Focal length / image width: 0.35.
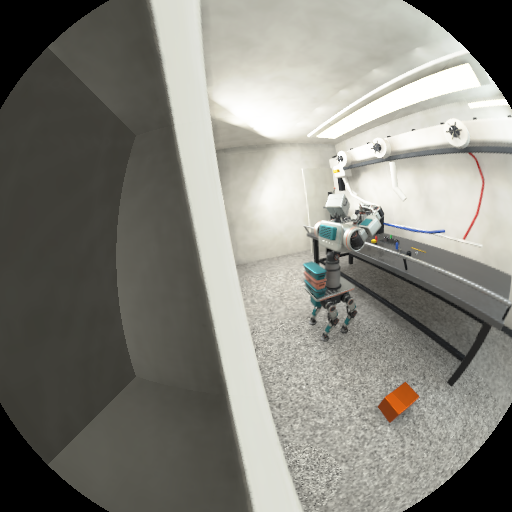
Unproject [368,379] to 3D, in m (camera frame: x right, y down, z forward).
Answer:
(0.981, 1.077, 1.067)

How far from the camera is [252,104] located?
191.6cm

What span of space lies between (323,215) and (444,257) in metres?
3.325

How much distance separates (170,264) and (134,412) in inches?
8.64

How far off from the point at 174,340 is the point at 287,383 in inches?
60.21

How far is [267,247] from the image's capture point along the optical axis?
4649 mm

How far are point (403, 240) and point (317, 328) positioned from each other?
1762 mm

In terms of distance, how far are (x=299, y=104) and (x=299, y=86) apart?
1.759 ft

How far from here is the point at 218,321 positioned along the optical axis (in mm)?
22

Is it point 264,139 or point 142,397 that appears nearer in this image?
point 142,397

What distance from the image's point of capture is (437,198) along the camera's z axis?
1494mm

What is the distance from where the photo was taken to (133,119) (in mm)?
144

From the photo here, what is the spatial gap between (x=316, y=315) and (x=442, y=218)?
2.356 meters

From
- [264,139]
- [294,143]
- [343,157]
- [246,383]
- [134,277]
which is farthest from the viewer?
[294,143]

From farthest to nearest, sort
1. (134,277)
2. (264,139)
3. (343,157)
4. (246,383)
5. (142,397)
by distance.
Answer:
(264,139)
(343,157)
(134,277)
(142,397)
(246,383)

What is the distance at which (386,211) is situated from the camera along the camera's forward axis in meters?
2.651

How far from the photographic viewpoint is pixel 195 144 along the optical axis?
0.095ft

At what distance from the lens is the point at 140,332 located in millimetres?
132

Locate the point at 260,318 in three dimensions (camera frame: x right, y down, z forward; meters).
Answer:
(0.061, 0.848, 2.312)

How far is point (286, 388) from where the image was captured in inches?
48.31

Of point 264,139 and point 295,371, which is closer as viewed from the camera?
point 295,371

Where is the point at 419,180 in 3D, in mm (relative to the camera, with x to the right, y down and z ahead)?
(2508, -1158, 1726)
